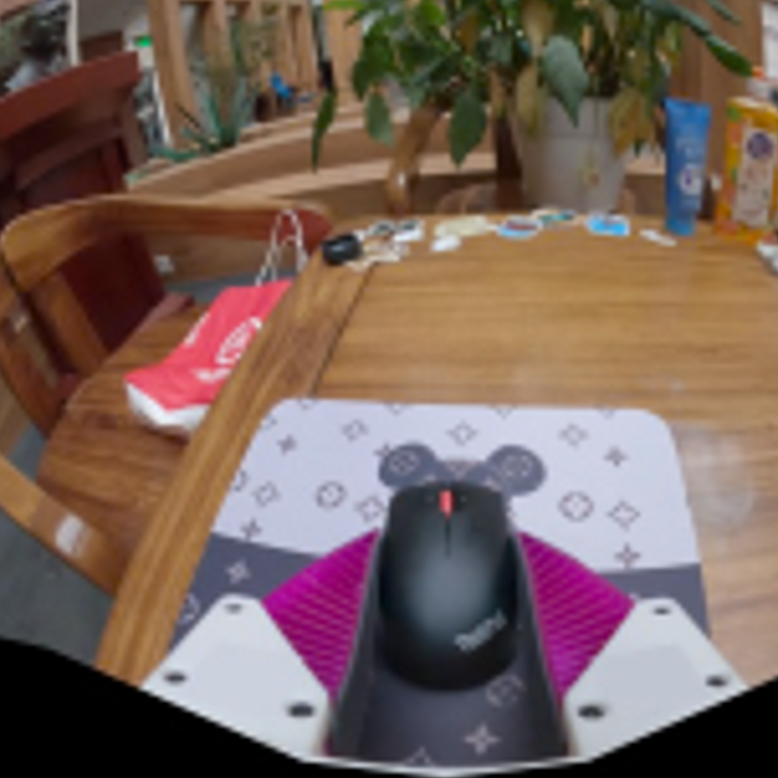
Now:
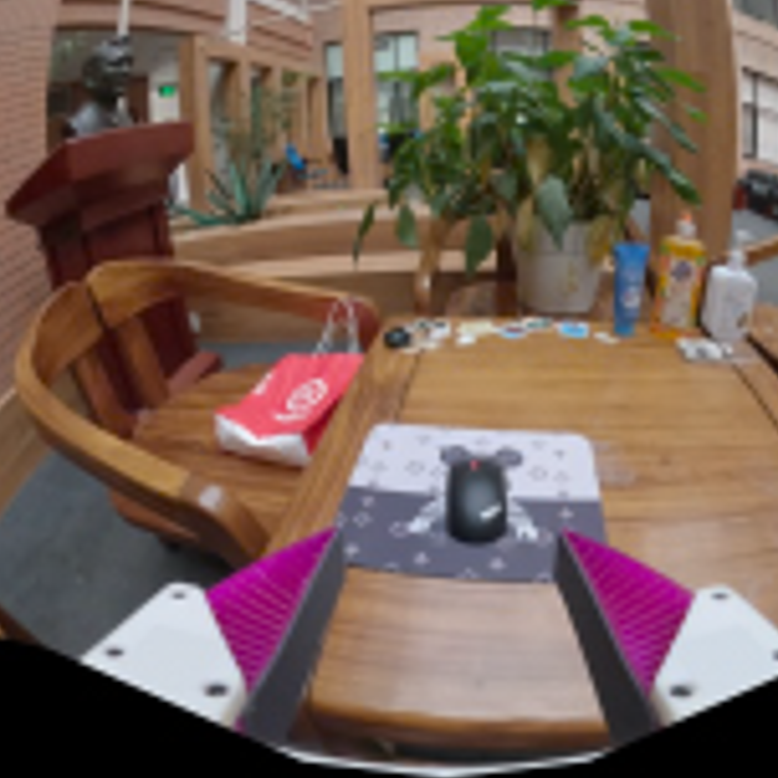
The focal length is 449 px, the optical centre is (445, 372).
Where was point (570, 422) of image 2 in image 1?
[626, 384]
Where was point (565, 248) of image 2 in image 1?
[582, 128]
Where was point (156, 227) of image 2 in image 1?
[105, 171]
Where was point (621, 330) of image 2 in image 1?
[677, 227]
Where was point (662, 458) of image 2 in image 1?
out of view
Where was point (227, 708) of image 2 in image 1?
on the gripper
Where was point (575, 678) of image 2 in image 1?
out of view
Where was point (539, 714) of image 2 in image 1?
out of view
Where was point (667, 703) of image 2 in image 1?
on the gripper
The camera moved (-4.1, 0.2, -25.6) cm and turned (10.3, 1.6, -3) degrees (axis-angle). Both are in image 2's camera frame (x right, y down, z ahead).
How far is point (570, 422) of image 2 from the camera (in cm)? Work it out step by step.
In image 1: (626, 384)
Lens distortion: too large to triangulate
Depth ≈ 53.6 cm
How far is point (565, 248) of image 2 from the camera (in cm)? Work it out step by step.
In image 1: (582, 128)
Lens distortion: too large to triangulate
Depth ≈ 107.6 cm
